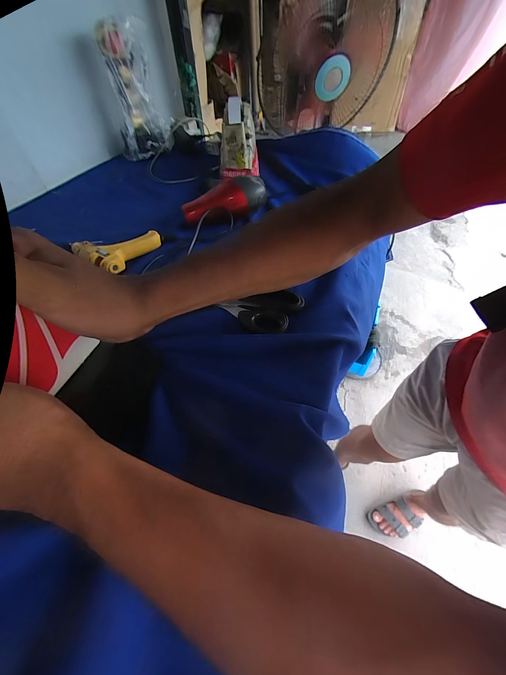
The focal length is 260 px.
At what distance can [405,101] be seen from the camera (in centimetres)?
185.2

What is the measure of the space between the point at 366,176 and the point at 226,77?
208.9 centimetres

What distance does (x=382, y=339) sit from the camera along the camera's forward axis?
1.433 m

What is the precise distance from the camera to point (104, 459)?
0.139 metres

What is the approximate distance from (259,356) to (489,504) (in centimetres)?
48.9

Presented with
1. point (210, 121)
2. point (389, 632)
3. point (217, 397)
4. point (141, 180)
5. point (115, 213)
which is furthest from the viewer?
point (210, 121)

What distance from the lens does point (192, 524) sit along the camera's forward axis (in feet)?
0.415

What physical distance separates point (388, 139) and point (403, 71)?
1.109 ft

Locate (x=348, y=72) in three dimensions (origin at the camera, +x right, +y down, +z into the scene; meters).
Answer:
(0.258, -0.716, 0.716)

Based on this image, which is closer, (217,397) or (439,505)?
(217,397)

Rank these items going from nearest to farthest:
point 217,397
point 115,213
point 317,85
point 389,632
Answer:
point 389,632, point 217,397, point 115,213, point 317,85

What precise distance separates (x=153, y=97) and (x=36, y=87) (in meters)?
0.235

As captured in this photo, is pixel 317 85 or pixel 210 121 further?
pixel 210 121

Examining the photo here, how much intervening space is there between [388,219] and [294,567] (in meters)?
0.259

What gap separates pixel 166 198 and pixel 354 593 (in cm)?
62.2

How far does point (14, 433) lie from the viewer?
12.7cm

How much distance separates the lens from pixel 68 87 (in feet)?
1.807

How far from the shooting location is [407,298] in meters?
1.597

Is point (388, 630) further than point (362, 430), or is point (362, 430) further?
point (362, 430)

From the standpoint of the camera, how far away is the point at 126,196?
1.780 ft

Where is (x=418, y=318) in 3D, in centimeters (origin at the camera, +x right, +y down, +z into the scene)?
(95.5, -10.8, 151.5)

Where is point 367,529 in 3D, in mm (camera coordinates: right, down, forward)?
(420, 704, 960)

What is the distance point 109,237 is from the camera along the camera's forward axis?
1.505ft
